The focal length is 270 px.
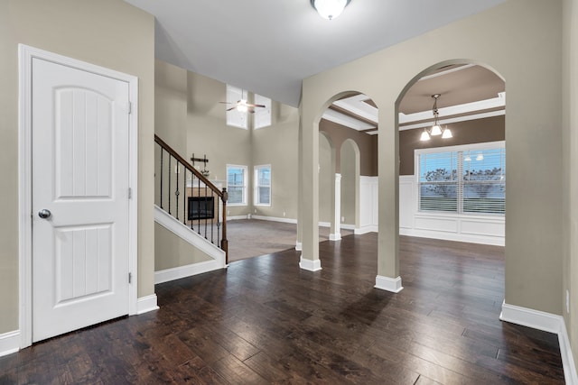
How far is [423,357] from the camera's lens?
1.84 m

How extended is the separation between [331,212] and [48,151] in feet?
16.7

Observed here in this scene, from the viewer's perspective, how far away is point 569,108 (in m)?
1.82

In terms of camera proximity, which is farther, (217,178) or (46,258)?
(217,178)

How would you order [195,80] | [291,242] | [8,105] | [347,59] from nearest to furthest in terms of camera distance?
1. [8,105]
2. [347,59]
3. [291,242]
4. [195,80]

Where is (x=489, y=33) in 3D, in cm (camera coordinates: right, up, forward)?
(182, 144, 242)

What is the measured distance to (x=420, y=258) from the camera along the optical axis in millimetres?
4535

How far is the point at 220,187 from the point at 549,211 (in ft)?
28.4

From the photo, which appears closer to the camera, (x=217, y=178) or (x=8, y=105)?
(x=8, y=105)

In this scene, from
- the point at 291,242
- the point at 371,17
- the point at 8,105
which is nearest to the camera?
the point at 8,105

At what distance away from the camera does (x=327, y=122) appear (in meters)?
6.17

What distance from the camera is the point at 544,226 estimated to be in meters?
2.19

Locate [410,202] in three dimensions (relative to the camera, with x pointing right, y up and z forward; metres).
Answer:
(3.10, -0.25, 6.81)

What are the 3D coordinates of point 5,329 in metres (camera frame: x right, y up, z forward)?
(-1.98, -0.96, 1.87)

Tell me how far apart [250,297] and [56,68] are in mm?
2643

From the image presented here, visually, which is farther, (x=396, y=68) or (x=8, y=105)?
(x=396, y=68)

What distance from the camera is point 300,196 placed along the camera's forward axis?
5.48m

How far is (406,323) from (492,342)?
1.97 feet

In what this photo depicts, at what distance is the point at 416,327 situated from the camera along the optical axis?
2.25m

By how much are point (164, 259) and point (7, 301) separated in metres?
1.53

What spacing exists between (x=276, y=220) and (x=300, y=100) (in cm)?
557

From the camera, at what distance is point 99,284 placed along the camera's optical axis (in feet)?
7.48

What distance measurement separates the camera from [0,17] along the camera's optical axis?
185 cm
